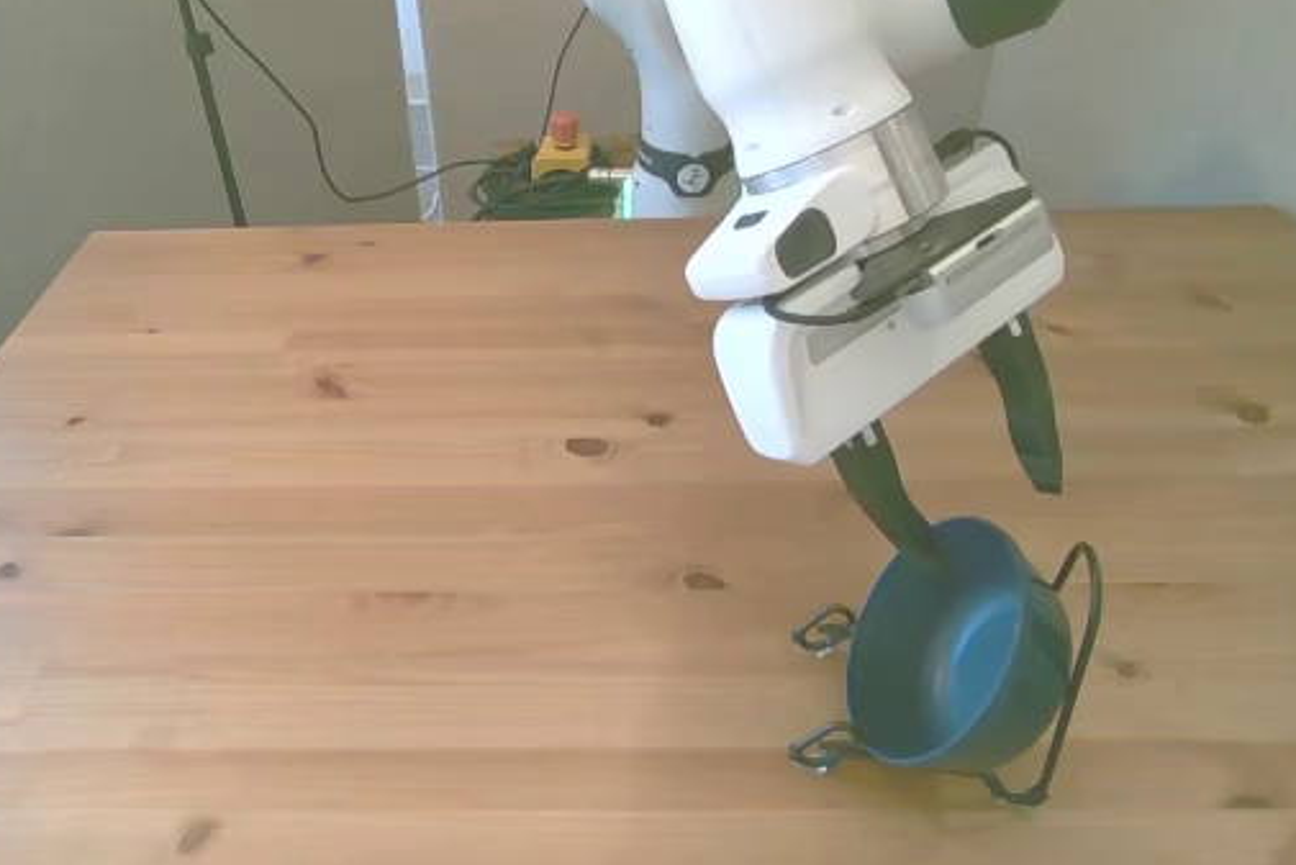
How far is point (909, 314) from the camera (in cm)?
48.0
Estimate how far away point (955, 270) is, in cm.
49.3
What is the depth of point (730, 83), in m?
0.458
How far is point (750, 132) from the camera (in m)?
0.467
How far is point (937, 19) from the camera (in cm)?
48.8
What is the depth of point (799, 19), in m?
0.437
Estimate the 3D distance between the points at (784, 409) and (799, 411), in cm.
0.9
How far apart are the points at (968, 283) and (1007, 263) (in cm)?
2.8
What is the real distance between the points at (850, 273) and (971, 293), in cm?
8.3
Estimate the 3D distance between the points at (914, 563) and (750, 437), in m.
0.114
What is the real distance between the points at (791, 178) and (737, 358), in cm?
8.5
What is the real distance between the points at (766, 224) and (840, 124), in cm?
5.4
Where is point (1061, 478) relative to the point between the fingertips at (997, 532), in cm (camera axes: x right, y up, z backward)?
3.5, 2.7, -0.4
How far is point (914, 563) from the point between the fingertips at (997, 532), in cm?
5.0
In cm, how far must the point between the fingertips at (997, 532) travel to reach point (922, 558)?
5.3
